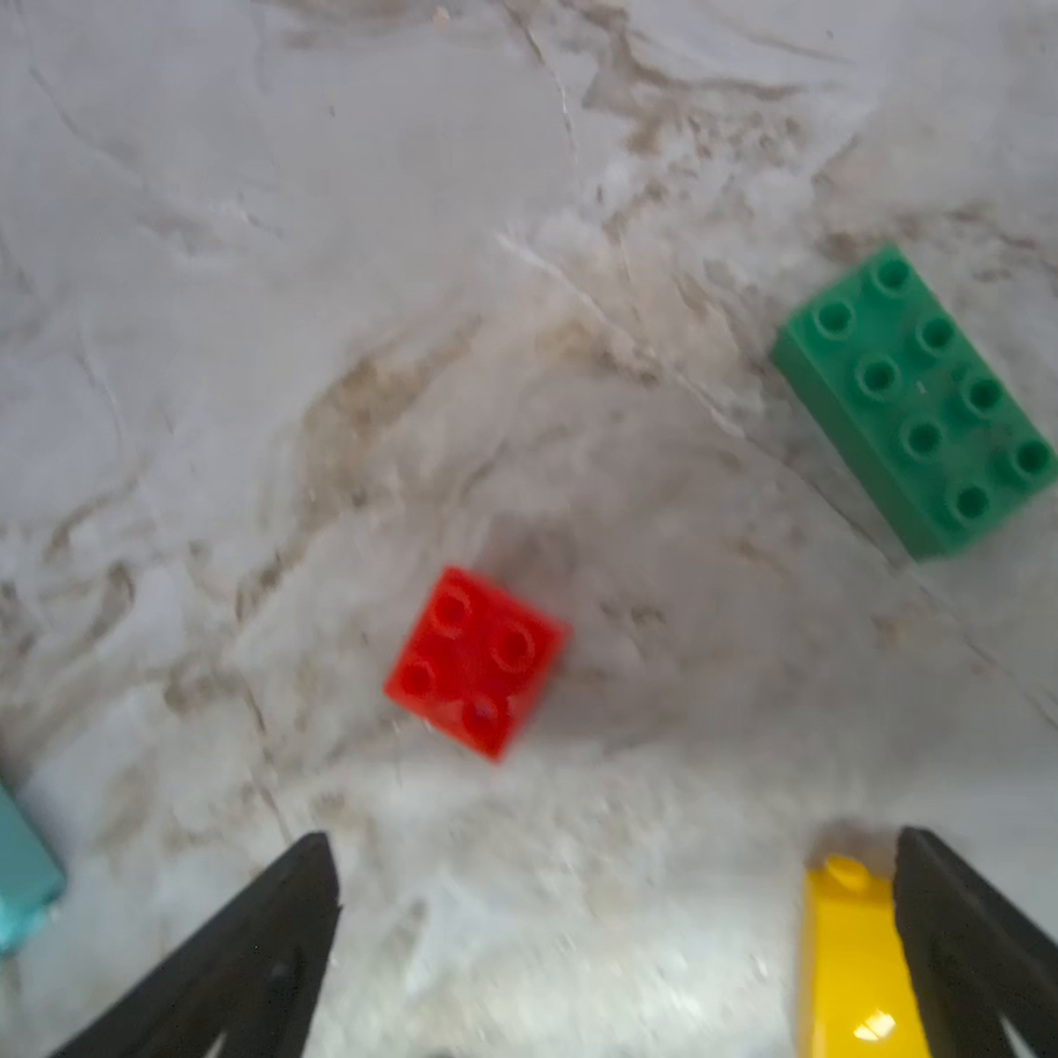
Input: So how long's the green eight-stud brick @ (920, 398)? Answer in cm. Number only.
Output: 6.2
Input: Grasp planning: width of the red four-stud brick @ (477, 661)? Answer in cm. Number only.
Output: 3.3
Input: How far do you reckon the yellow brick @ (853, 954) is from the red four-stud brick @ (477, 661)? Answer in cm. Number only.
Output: 10.0
